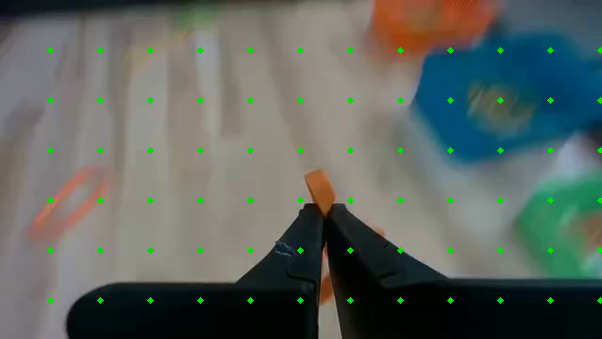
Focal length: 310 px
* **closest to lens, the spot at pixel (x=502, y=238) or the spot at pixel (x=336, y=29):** The spot at pixel (x=502, y=238).
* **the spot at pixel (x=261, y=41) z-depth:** 17 inches.
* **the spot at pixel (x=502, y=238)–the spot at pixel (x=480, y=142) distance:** 4 inches.
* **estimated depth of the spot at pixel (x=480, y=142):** 12 inches.
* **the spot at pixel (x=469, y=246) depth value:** 11 inches.
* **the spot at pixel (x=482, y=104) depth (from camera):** 15 inches.
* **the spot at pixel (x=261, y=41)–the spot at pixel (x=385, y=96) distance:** 7 inches.
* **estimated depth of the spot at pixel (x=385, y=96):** 15 inches.
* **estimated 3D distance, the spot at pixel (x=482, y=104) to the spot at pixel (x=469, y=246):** 8 inches.
